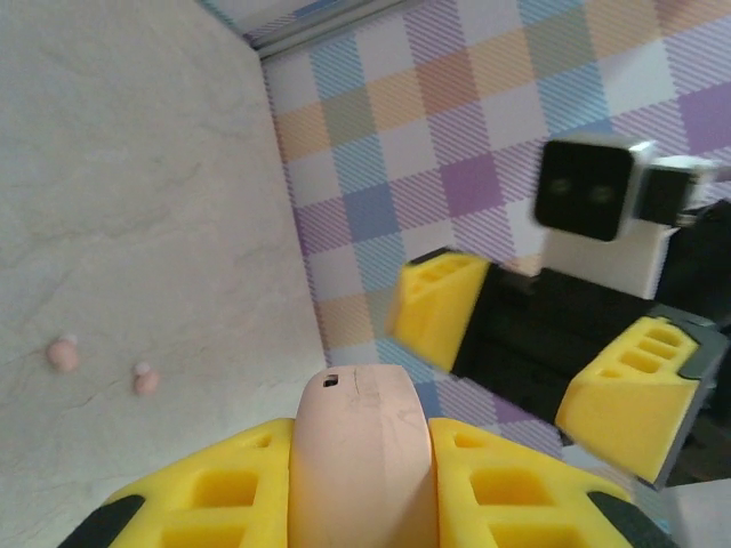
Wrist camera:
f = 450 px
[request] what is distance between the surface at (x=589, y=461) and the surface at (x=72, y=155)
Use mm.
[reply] ~751 mm
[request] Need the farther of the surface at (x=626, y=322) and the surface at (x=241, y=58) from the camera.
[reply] the surface at (x=241, y=58)
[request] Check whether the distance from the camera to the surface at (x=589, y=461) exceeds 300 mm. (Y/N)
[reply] Y
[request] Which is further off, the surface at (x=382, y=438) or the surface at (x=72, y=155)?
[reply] the surface at (x=72, y=155)
